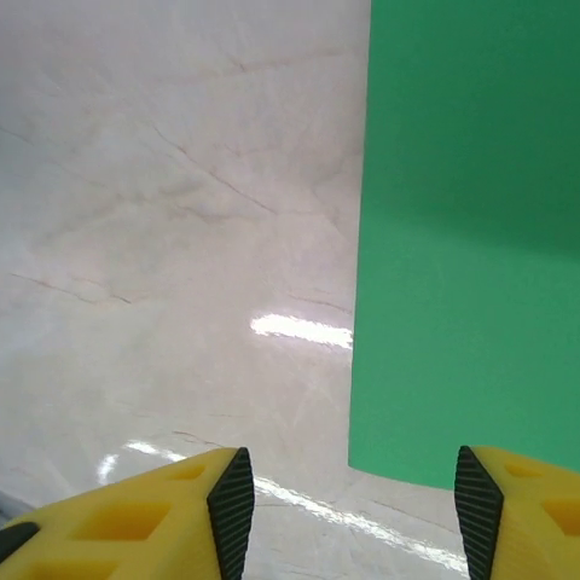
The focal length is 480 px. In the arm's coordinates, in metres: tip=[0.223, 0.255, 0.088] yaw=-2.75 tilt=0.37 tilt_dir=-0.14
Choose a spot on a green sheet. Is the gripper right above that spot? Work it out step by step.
Green sheet: at (540, 135)
Going straight down, the gripper lands at: (427, 330)
Offset right in the image ≈ 0.032 m
Offset up in the image ≈ 0.065 m
Image right, in the arm's axes = (cos(yaw), sin(yaw)) = (cos(-2.75), sin(-2.75)) = (-0.924, -0.382)
Image up, in the arm's axes = (-sin(yaw), cos(yaw)) = (0.382, -0.924)
Move = offset right × image right + offset up × image up = 0.032 × (-0.924, -0.382) + 0.065 × (0.382, -0.924) = (-0.005, -0.072) m
Target = tip + move = (0.223, 0.255) + (-0.005, -0.072) = (0.218, 0.183) m
Length of the move = √((-0.005)² + (-0.072)²) = 0.072 m
Lined up (within 0.02 m)? 0.072 ≥ 0.02, so no
